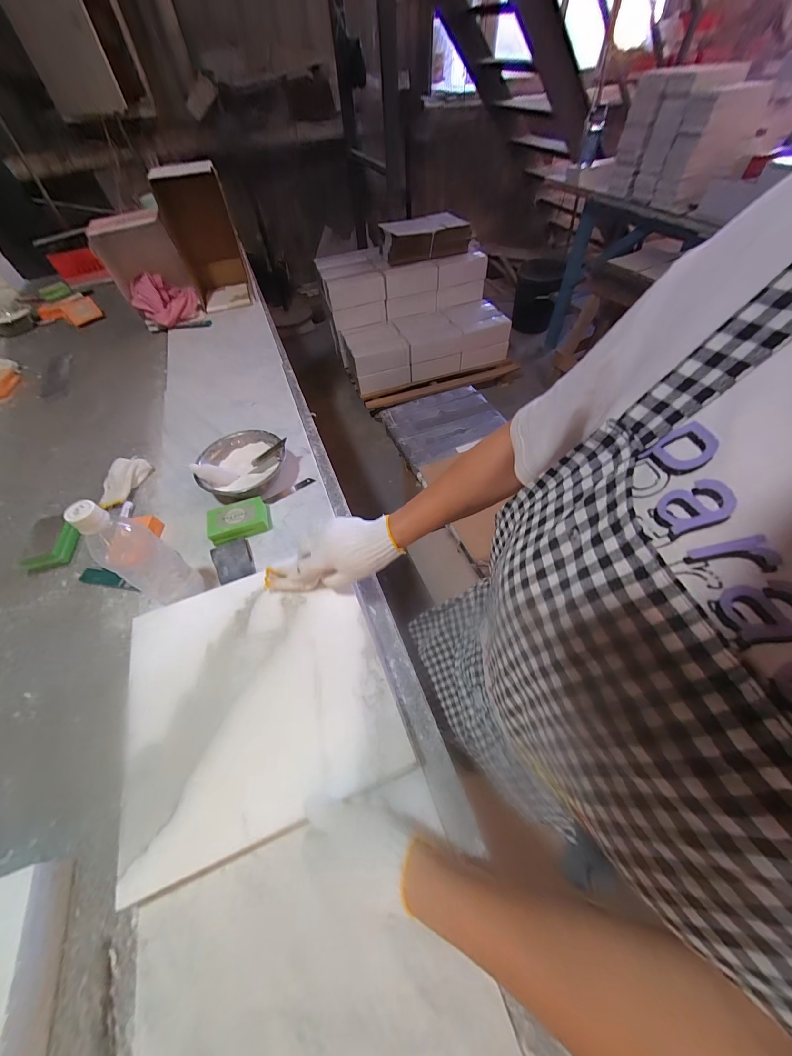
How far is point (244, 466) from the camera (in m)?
0.619
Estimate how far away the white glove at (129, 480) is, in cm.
67.9
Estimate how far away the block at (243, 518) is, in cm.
58.8
